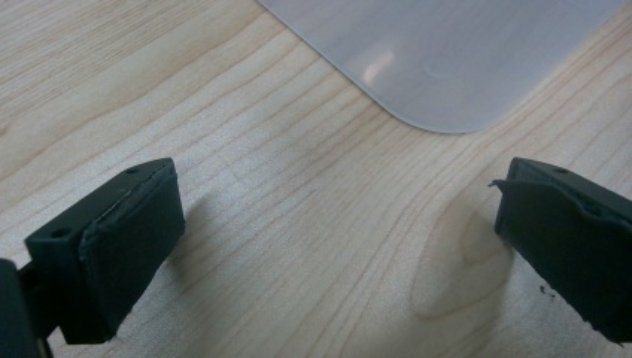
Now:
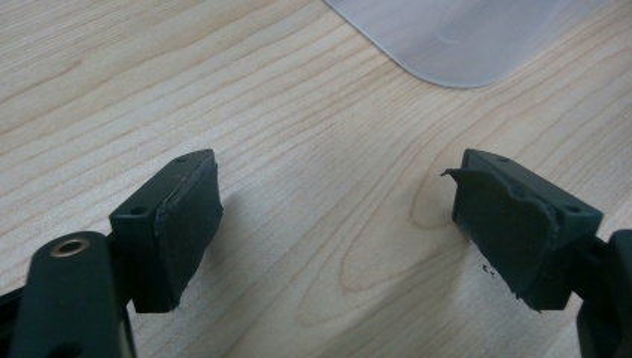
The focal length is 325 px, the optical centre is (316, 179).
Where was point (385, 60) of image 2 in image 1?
[368, 103]
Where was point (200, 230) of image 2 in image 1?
on the gripper
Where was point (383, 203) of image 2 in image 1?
[377, 290]
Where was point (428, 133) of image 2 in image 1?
[423, 194]
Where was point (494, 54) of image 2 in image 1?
[492, 87]
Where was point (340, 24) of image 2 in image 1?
[314, 60]
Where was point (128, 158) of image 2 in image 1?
hidden
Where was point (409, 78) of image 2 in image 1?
[397, 124]
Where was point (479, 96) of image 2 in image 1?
[478, 141]
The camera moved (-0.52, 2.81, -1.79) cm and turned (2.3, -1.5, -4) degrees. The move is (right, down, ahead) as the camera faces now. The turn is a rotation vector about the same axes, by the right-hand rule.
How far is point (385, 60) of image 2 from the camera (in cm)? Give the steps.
In image 1: (368, 103)
Lens distortion: small
Without the rotation = (368, 103) rotated by (-2.3, 1.5, 4) degrees = (381, 120)
Shift in y = 120 - 60 = 60 px
Pixels from centre = 120 - 179 = -59 px
Depth = (focal length × move down - pixels from centre × move ahead) / shift = (325 × 2.81 - (-59) × (-1.79)) / 60 = (913.25 - 105.61) / 60 = 807.64 / 60 = 13.5 cm
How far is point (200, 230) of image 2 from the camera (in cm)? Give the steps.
In image 1: it moves with the camera, so can't triangulate
Depth by eye ≈ 8.3 cm
